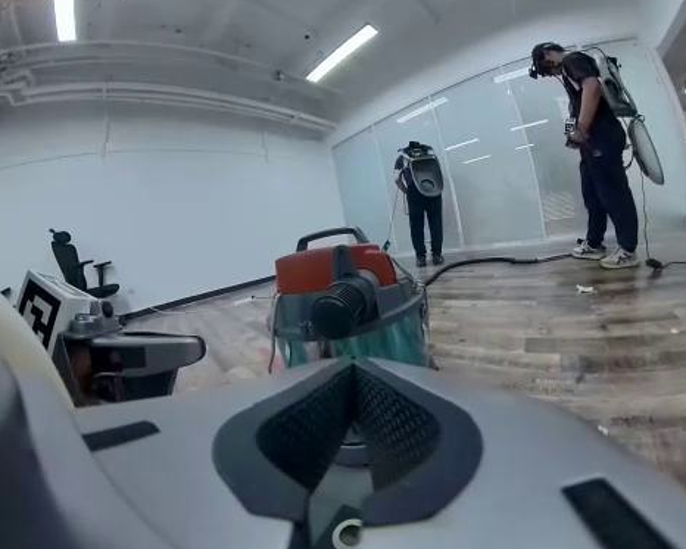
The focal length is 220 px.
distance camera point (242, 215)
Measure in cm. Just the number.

337.8

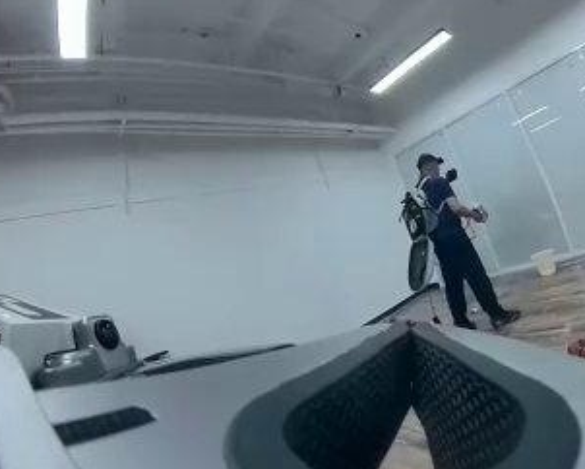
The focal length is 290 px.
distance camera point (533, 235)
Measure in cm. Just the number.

305.3

